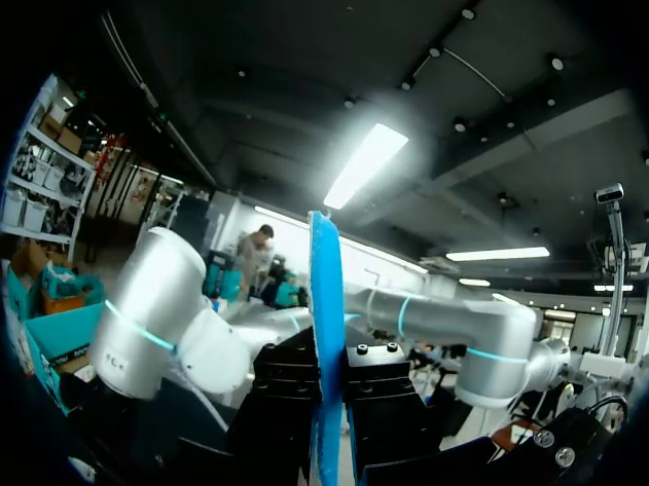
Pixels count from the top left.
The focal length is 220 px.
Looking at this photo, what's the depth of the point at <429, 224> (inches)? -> 156.7 inches
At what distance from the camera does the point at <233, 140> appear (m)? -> 3.608 meters
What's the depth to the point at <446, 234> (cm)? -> 404.1 centimeters
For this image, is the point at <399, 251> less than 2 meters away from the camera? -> No
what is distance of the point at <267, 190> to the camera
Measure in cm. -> 493.7 centimeters
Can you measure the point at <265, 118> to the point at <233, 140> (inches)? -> 49.3 inches
